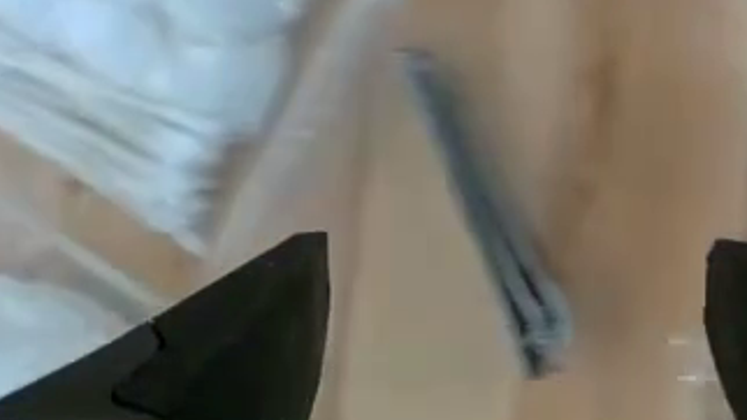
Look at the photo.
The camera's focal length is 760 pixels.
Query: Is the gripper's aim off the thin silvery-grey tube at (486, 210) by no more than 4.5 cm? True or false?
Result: true
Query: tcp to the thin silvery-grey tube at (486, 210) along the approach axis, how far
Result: Approx. 5.6 cm.
